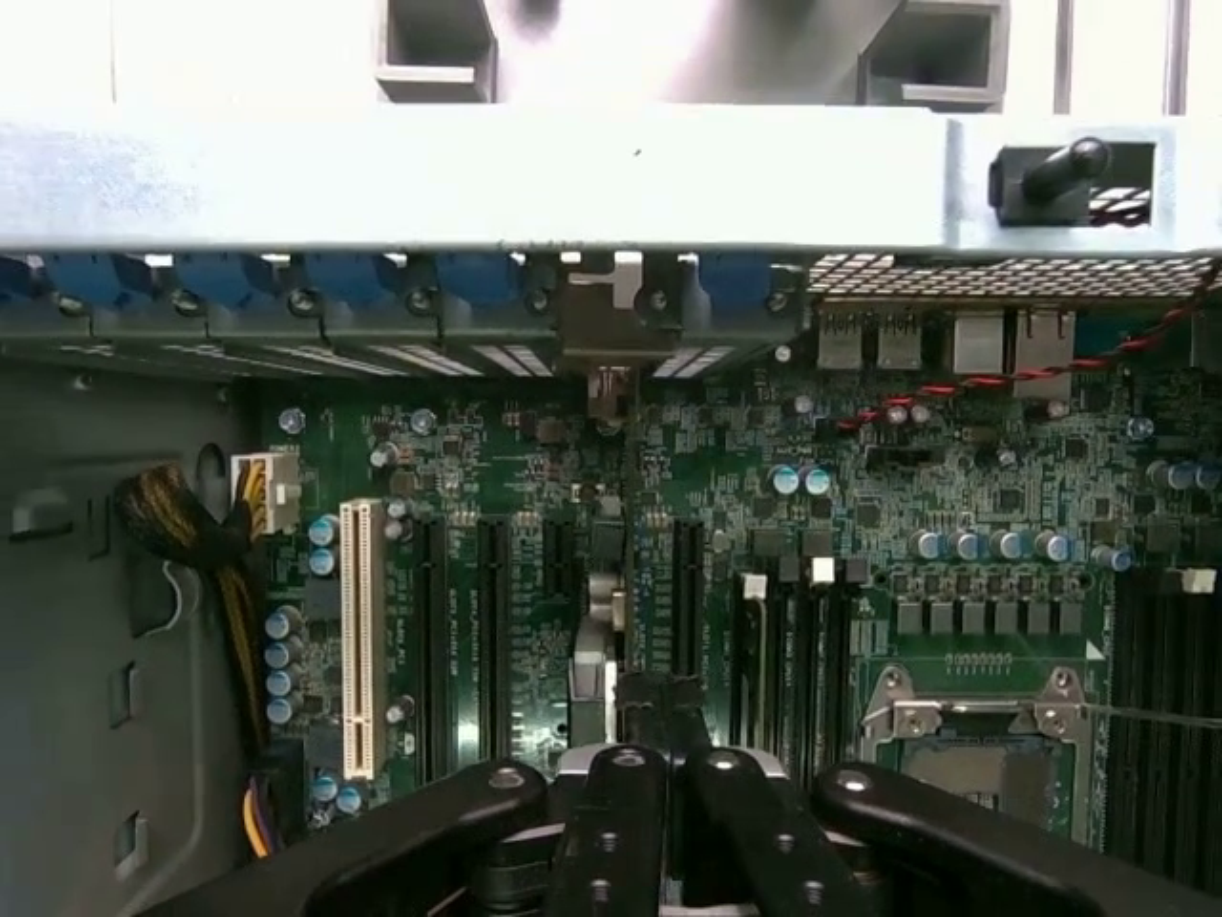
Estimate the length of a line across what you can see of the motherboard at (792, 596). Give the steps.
Real span: about 27.5 cm
Edge pixels: (269, 582), (1116, 605)
Apparent span = sqrt((1116 - 269)^2 + (605 - 582)^2) = 847 px
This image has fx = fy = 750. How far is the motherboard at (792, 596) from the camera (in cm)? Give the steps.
Distance from the camera = focal length * real span / apparent span = 750 * 27.5 / 847 = 24.4 cm
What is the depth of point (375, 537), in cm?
23.1
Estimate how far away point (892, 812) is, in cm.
9.6
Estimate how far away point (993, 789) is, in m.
0.242
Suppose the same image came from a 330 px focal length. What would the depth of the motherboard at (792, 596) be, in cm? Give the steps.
Distance from the camera = focal length * real span / apparent span = 330 * 27.5 / 847 = 10.7 cm
